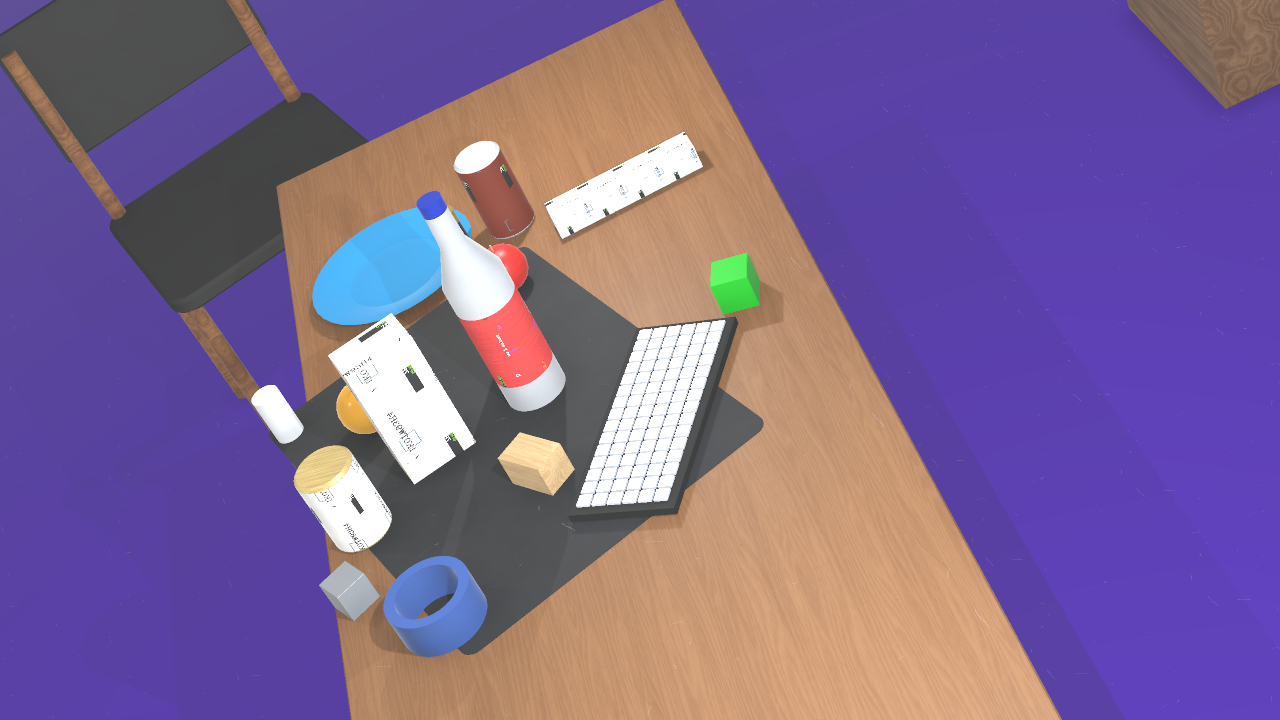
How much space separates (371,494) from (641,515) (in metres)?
0.34

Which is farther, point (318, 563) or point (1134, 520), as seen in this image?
point (318, 563)

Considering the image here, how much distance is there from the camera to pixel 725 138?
269.1 cm

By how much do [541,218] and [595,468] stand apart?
1.809 ft

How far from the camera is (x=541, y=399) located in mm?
2411

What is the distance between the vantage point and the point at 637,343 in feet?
7.90

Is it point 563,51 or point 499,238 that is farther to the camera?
point 563,51

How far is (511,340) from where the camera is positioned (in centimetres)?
235.5

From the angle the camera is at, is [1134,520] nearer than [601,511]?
No

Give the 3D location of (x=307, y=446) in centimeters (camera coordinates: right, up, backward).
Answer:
(-41.6, -10.8, -254.2)

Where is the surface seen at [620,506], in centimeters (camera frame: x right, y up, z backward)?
(-2.1, -16.0, -221.2)

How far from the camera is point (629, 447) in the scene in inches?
89.53

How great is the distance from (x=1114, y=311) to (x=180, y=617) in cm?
164.7

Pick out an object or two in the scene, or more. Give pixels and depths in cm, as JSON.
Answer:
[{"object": "plate", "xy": [381, 270], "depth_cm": 277.1}, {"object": "block", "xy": [349, 590], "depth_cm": 224.8}]

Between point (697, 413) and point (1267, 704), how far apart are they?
84.5cm

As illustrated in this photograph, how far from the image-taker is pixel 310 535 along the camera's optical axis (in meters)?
3.52

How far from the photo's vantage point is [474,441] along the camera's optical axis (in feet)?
7.92

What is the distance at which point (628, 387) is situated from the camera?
235.4cm
